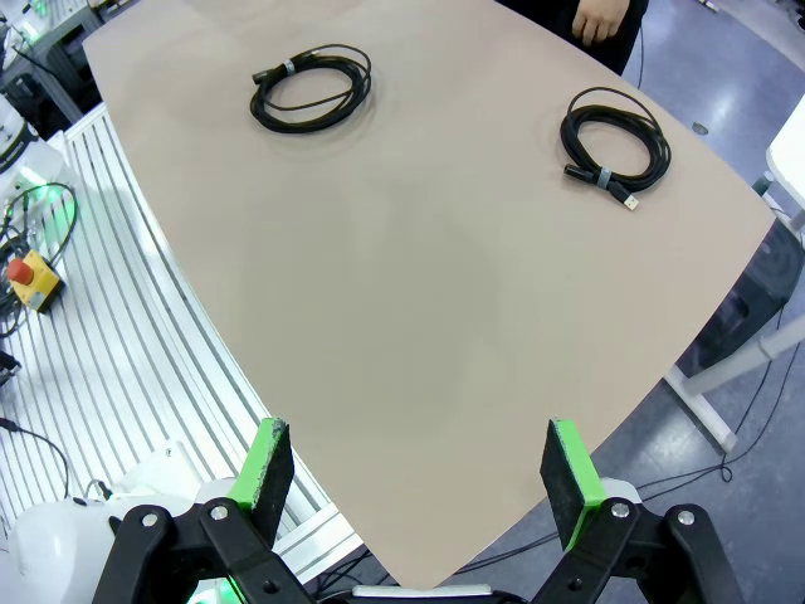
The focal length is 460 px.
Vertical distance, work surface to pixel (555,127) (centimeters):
0.0
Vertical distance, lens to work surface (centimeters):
38.8
